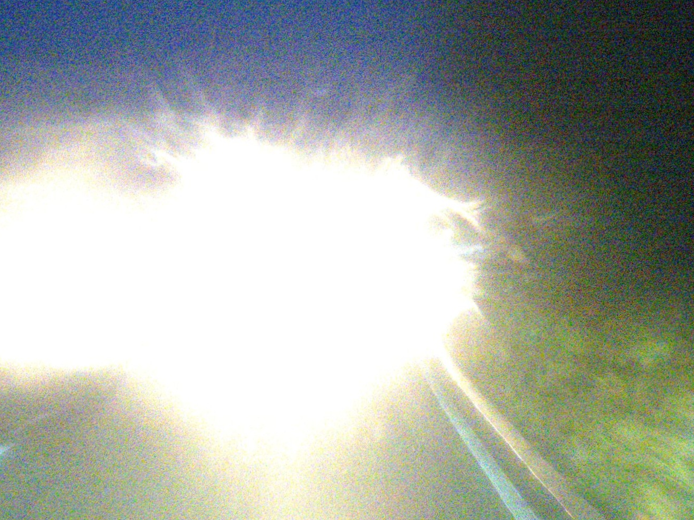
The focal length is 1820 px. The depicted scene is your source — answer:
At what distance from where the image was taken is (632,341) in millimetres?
17015

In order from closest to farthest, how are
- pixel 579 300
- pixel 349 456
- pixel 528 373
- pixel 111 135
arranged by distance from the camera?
pixel 349 456 < pixel 528 373 < pixel 579 300 < pixel 111 135

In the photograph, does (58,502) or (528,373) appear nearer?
(58,502)

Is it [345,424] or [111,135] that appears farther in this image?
[111,135]

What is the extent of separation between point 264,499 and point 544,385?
6.41 metres

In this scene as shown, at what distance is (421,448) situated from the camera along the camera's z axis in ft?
43.8

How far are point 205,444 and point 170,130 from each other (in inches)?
1561

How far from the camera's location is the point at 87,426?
14.3 metres

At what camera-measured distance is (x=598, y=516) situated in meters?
9.99

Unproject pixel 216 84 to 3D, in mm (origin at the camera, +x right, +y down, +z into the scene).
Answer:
(-3800, -5103, 52932)

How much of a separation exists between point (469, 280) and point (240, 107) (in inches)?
362

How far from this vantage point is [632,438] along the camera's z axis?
11.8 meters

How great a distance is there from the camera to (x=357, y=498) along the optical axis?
426 inches

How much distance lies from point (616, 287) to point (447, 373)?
2.33 meters

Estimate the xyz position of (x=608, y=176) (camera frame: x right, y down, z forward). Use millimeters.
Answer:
(4781, -1515, 33383)

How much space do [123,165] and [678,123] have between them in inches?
1350

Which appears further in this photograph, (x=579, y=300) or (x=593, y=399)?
(x=579, y=300)

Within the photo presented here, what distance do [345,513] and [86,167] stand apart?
43327 millimetres

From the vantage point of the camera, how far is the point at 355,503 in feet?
35.2

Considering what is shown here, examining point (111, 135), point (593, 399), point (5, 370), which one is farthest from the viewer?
point (111, 135)

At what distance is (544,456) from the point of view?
43.1 feet

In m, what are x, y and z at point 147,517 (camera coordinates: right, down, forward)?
(-1.09, 1.40, 9.94)

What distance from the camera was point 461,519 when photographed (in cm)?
1003
